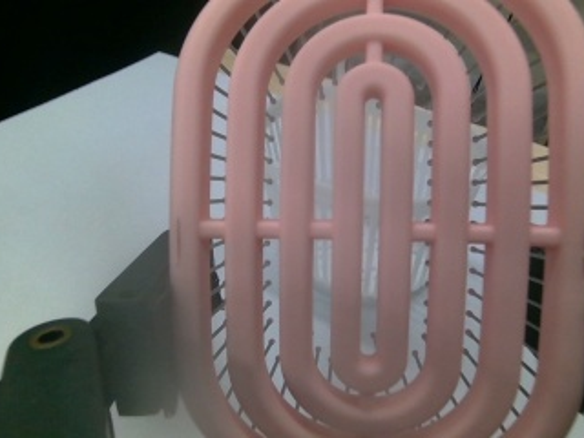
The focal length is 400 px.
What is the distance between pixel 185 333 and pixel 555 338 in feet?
0.220

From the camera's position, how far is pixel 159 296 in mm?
71

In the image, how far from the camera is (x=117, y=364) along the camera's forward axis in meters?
0.070

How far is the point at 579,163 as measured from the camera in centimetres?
6.4

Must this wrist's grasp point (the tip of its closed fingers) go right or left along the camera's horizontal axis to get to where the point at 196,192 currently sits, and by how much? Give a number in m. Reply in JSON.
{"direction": "left", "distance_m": 0.035}

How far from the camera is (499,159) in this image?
66 millimetres

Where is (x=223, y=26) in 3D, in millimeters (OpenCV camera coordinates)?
(-13, -37, 77)

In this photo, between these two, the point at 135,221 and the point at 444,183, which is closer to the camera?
the point at 444,183

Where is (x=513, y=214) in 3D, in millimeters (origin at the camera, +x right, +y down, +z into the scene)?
(38, -1, 66)

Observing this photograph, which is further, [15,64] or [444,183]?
[15,64]

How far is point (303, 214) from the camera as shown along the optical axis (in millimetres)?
71

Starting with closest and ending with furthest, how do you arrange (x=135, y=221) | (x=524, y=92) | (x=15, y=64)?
(x=524, y=92), (x=135, y=221), (x=15, y=64)

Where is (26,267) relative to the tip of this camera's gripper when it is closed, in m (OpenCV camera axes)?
(-0.209, 0.029, 0.190)

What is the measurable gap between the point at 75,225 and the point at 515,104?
0.338m

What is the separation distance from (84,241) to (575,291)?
32.4 centimetres

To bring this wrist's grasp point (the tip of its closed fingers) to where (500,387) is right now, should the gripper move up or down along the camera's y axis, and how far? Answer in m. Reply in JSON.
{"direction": "down", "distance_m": 0.024}

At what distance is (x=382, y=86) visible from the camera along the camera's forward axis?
68mm

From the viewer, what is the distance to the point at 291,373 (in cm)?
7.4

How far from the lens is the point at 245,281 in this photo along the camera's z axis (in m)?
0.073

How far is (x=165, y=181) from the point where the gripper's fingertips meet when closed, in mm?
281

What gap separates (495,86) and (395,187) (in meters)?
0.025

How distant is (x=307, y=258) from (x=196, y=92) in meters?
0.038

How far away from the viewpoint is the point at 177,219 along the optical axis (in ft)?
0.249

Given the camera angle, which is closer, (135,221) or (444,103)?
(444,103)

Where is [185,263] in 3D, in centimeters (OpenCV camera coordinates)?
(-2.0, 0.8, 7.5)

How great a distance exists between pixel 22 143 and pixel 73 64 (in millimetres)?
897

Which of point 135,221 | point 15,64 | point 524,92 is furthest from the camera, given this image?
point 15,64
